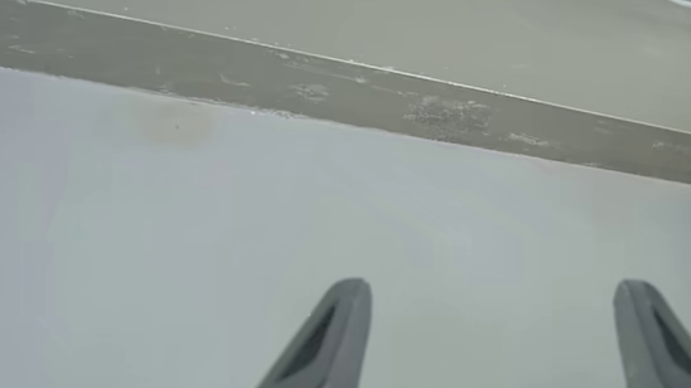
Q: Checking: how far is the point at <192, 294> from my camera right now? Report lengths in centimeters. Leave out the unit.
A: 49.0
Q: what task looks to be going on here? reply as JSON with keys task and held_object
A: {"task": "unclear, the open gripper is over a bare pale surface", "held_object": null}
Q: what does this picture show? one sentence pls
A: A close view of a bare pale surface next to a scuffed grey-beige ledge, with an open pair of grey gripper fingers at the bottom.
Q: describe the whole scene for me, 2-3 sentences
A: Two grey gripper fingers poke in from the bottom edge over a plain, pale bluish-white surface. Across the top runs a grey-beige ledge or edge with scuffed, worn patches, and there's a faint brownish stain on the pale surface near it. Nothing is being held.
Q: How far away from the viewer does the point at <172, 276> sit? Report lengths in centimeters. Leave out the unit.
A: 49.7
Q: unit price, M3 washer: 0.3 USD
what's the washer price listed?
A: The M3 washer is listed at 0.3 USD each.
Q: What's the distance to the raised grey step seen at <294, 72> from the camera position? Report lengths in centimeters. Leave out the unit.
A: 58.0
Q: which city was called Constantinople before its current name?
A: Istanbul was formerly called Constantinople.
